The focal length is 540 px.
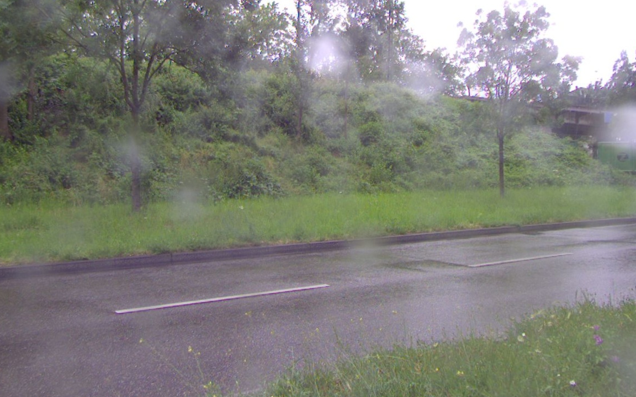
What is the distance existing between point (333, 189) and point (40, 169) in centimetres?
983

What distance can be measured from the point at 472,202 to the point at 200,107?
10.8 m

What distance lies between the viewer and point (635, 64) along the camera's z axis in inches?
1221

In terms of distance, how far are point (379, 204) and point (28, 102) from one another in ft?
40.4

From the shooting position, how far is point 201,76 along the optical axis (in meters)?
12.4

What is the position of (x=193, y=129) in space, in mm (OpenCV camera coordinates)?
(-4977, -2629, 21152)

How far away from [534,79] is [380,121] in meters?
7.58

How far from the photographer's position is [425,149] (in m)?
25.8

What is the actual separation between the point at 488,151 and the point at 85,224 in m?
24.5

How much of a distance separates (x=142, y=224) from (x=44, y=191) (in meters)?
4.76

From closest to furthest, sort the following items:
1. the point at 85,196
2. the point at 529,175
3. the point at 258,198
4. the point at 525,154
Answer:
the point at 85,196 → the point at 258,198 → the point at 529,175 → the point at 525,154

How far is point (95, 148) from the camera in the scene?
58.3 ft

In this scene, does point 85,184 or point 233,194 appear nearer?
point 85,184

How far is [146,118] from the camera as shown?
1990 centimetres

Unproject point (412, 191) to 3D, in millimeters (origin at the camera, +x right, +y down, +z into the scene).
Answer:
(3370, -266, 20293)

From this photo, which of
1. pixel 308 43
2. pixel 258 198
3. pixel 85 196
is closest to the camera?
pixel 85 196

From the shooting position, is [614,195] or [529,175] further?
[529,175]

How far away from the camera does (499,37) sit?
64.9ft

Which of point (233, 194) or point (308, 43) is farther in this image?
point (308, 43)

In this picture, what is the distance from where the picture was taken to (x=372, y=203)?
53.1 ft

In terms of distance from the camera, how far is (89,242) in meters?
9.04

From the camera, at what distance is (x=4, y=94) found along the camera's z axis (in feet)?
59.1

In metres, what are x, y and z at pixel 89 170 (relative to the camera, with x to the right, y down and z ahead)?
(-6.86, -0.80, 15.65)
